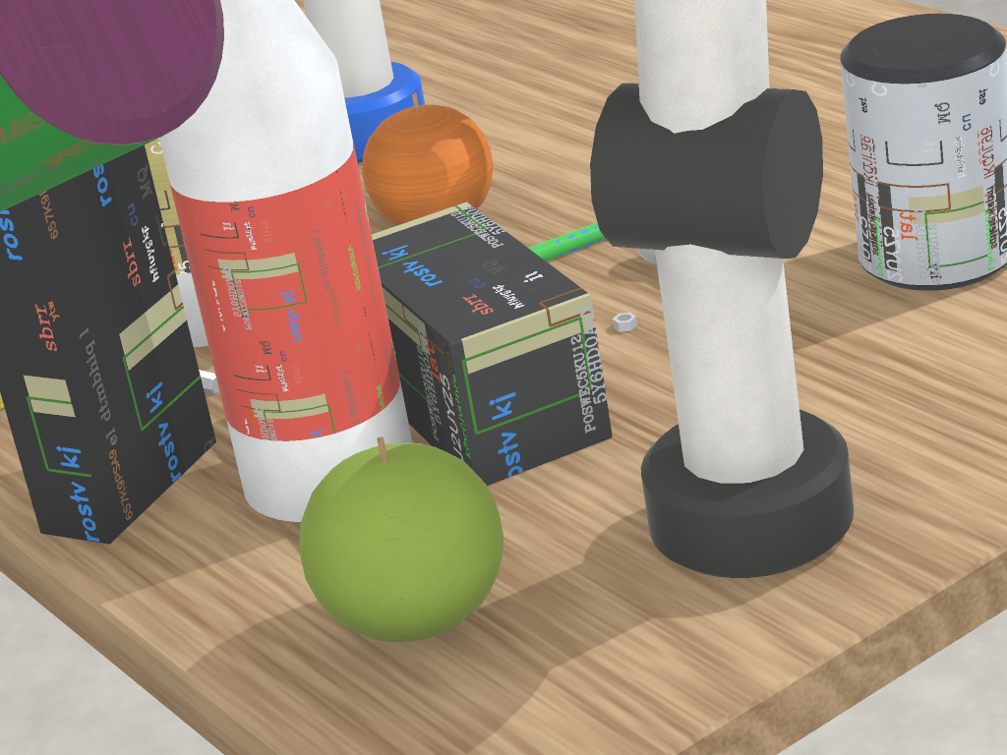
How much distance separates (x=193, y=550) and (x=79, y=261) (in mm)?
130

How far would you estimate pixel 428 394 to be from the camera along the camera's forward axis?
1.048 m

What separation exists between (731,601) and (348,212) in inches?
8.61

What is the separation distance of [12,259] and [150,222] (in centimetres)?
8.1

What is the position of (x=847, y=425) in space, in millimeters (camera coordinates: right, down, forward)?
(145, 20, 1033)

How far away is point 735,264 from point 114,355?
0.284m

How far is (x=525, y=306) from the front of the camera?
101.8 centimetres

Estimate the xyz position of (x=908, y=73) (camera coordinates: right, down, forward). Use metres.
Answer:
(0.178, -0.134, 1.075)

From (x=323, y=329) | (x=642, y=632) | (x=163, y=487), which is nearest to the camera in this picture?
(x=642, y=632)

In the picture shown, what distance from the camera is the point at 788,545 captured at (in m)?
0.934

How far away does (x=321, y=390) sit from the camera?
1001 millimetres

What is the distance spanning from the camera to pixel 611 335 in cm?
113.6

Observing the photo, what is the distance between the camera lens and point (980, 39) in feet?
3.583

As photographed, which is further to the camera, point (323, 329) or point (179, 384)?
point (179, 384)

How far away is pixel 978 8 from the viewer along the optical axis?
3.974 metres

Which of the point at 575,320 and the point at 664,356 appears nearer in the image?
the point at 575,320

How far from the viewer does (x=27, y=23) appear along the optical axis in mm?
460
